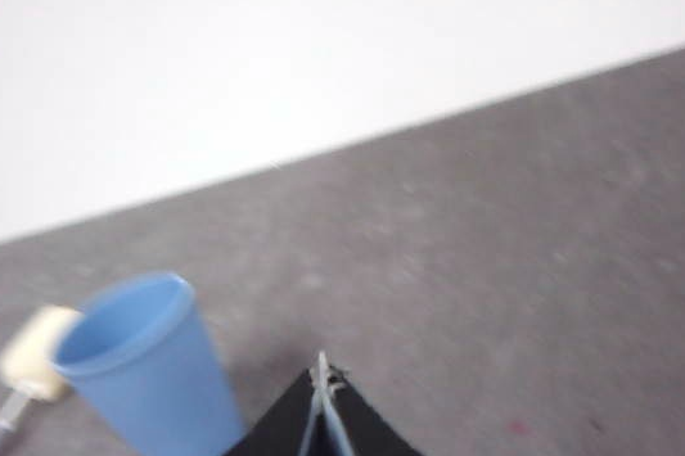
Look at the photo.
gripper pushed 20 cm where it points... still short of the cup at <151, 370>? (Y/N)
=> N
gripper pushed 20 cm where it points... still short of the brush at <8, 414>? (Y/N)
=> Y
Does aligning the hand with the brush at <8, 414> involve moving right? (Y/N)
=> N
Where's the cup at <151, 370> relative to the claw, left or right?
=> left
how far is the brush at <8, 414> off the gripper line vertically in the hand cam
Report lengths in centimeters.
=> 20 down
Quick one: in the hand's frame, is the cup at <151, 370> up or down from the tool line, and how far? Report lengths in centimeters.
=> 8 down
